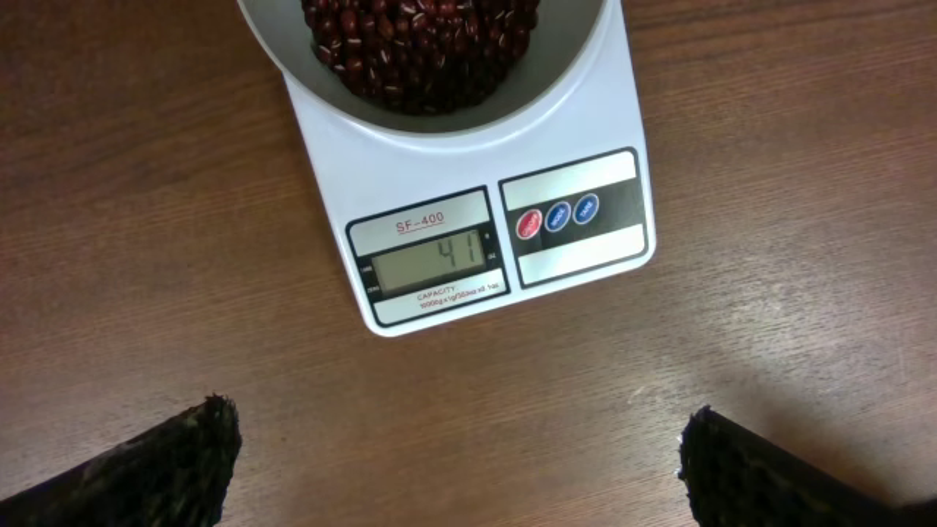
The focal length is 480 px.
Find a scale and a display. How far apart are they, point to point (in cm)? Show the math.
Scale: at (492, 217), depth: about 22.6 cm
Display: at (450, 256), depth: about 22.9 cm
Gap across the image: about 2.8 cm
Depth gap = 22.9 - 22.6 = 0.3 cm
Straight-line distance = sqrt(gap across the image^2 + depth gap^2) = sqrt(2.8^2 + 0.3^2) = 2.8 cm
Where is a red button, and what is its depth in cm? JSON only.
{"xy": [532, 220], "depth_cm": 22.9}
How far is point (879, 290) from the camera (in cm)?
27.8
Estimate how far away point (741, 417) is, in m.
0.284
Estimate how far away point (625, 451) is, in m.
0.280
